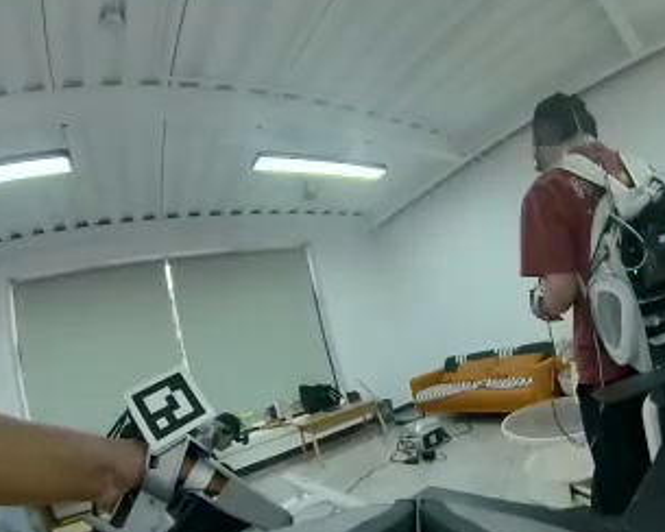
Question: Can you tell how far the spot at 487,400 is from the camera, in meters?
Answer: 2.62 meters

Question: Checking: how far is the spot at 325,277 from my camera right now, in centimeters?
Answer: 461 centimeters

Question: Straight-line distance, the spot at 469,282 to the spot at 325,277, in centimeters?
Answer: 197 centimeters

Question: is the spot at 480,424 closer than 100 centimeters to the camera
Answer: no

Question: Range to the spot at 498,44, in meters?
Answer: 2.11 meters

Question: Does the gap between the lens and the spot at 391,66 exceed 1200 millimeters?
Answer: yes

